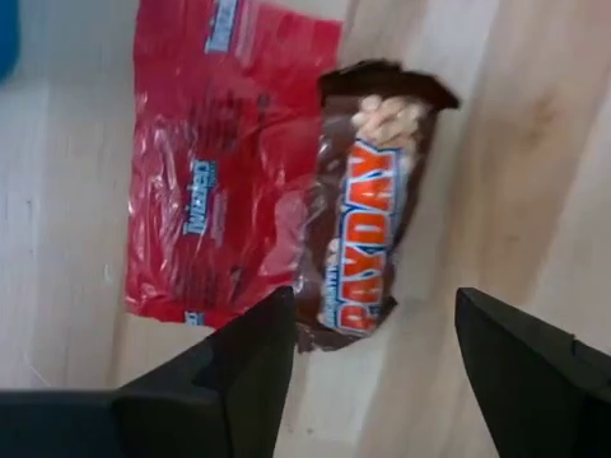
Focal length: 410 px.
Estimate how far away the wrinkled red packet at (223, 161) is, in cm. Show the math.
True size ≈ 6.1 cm
Edges: (134, 152), (315, 172)
Size in the image = √((315 - 134)² + (172 - 152)²) = 182 px
Depth = focal length · true size / size in the image = 410 · 6.1 / 182 = 13.7 cm
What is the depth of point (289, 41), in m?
0.126
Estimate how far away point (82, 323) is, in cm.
15.5
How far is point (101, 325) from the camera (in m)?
0.155
